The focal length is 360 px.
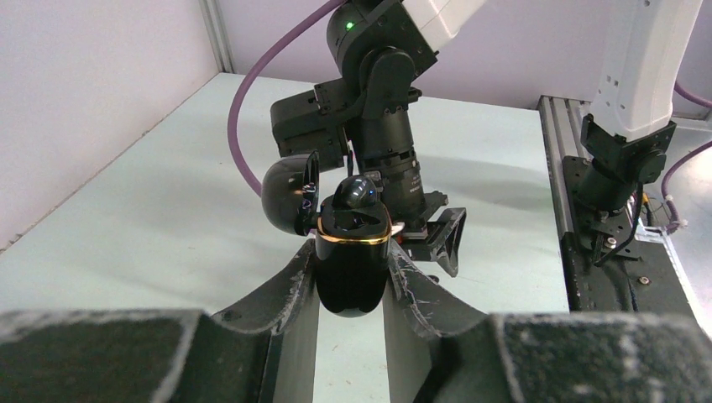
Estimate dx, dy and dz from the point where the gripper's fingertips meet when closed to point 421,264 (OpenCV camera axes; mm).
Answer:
(80, 58, 302)

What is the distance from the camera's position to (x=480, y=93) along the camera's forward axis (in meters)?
0.771

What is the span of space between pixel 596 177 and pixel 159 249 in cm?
58.7

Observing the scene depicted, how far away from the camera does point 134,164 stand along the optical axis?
0.601 metres

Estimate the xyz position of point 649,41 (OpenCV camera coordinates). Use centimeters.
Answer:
(26.8, -14.8, 32.9)

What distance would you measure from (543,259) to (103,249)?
0.571 m

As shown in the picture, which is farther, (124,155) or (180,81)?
(180,81)

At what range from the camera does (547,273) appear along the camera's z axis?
0.440 m

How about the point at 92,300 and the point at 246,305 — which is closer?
the point at 246,305

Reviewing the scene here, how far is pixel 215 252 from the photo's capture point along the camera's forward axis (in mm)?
467

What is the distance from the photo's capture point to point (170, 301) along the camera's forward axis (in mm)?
417

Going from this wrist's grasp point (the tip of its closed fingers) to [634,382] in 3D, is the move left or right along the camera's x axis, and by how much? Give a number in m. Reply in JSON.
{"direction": "right", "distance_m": 0.025}

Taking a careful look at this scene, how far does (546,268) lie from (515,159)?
0.727 ft

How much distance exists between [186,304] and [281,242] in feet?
0.435

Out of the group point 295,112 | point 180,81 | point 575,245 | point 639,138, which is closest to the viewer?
point 295,112

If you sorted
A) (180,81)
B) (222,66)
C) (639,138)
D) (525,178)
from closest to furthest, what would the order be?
(639,138), (525,178), (180,81), (222,66)

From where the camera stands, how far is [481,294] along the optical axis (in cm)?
42.0

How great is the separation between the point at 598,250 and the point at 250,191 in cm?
48.1

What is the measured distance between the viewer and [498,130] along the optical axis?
2.173ft

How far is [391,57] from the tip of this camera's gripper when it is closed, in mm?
159

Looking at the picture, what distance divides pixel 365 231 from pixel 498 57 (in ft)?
2.407

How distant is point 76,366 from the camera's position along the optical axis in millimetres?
31

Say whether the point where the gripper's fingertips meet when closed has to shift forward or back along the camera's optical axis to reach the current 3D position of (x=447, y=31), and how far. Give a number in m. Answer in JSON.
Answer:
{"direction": "forward", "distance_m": 0.111}

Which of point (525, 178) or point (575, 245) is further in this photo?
point (525, 178)

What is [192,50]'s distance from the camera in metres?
0.766

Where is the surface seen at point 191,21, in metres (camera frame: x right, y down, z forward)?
(-0.349, -0.377, 0.749)

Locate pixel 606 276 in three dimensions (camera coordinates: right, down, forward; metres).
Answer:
(0.299, 0.090, 0.432)
